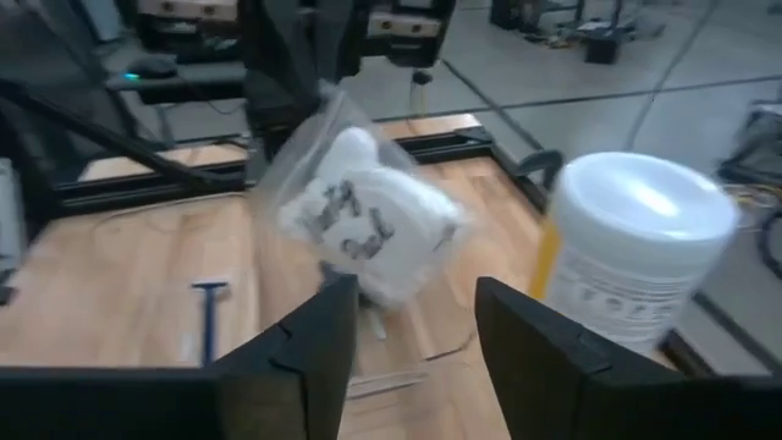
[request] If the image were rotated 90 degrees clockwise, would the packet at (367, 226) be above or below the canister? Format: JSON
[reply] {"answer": "above"}
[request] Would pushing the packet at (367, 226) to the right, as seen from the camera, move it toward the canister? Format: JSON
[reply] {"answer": "yes"}
